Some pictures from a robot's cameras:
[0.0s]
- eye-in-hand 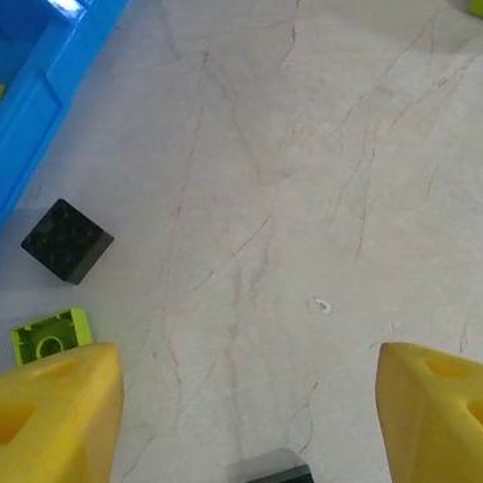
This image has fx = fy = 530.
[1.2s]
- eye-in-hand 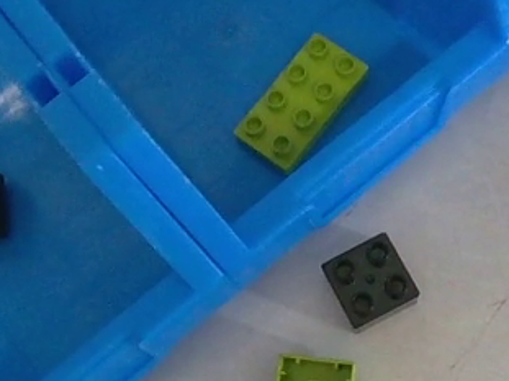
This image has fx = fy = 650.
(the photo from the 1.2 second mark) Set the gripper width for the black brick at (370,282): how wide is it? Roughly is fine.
3cm
